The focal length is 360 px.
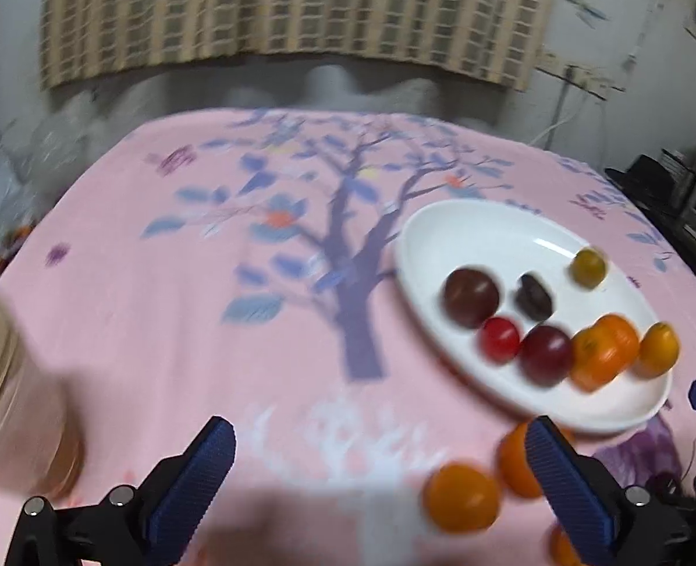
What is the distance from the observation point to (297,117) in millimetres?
538

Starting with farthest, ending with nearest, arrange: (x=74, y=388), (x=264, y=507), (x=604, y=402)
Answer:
(x=604, y=402)
(x=74, y=388)
(x=264, y=507)

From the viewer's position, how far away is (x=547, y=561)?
0.12 metres

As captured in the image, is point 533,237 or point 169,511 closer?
point 169,511

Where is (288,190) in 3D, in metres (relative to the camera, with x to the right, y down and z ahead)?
(-0.062, -0.096, 0.359)

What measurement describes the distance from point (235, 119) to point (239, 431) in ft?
1.62

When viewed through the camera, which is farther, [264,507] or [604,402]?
[604,402]

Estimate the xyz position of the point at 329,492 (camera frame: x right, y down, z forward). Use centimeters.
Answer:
(-1.1, 10.1, 15.3)

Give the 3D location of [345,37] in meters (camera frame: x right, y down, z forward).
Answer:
(-0.023, -0.660, 0.798)

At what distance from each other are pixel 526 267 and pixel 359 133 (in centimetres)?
33.0

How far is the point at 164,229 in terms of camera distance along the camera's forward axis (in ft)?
0.95

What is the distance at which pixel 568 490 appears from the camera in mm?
68

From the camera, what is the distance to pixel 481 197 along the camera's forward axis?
0.41 m

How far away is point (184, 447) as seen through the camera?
159mm

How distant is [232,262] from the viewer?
10.59 inches

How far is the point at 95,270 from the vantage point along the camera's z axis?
24.3 cm

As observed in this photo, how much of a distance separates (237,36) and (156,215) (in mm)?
637

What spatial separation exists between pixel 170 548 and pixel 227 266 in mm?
225

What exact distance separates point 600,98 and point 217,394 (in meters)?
1.43

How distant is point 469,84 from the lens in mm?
932

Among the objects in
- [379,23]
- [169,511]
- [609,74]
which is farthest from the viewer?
[609,74]

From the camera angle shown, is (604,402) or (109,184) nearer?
(604,402)

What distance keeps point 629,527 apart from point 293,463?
0.15 meters
